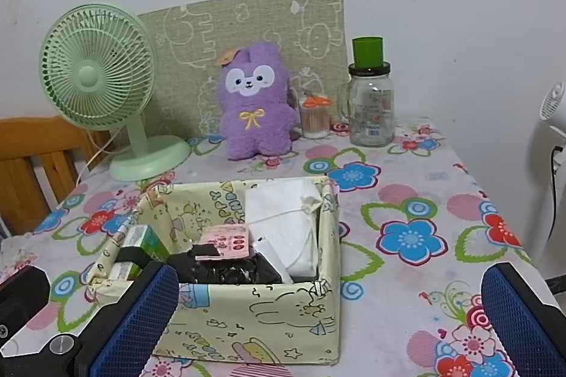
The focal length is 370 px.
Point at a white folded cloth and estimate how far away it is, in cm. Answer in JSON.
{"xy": [287, 224], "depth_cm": 32.4}
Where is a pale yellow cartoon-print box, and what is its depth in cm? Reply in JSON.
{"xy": [272, 326], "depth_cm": 24.9}
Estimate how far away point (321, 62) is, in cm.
74.1
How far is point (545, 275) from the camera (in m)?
1.066
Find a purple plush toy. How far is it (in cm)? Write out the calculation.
Pixel: (252, 104)
Edge pixels: (217, 104), (290, 96)
Size in the image = √((290 − 217)² + (104 − 96)²) = 73 px
Real size ≈ 13.8 cm
Depth = focal length × real size / size in the image = 370 × 13.8 / 73 = 69.9 cm
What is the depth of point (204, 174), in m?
0.620
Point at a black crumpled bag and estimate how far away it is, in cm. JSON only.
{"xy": [230, 273], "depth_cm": 26.2}
